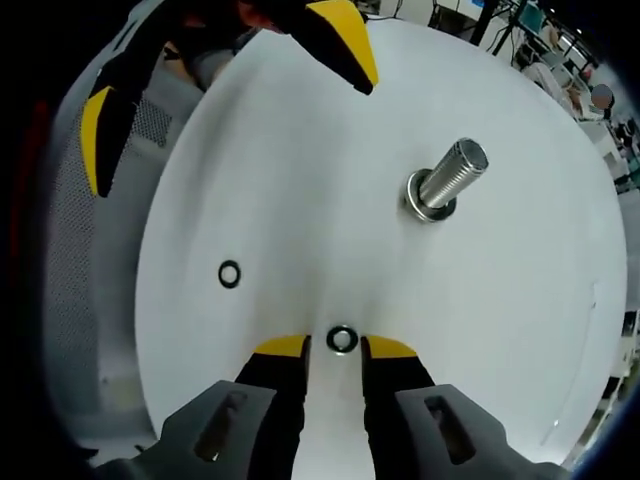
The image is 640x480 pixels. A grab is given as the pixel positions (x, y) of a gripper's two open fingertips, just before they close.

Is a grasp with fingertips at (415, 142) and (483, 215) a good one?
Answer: Yes

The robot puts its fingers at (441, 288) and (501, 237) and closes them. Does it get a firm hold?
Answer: No

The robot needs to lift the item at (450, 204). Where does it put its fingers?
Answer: [[428, 150], [465, 215]]

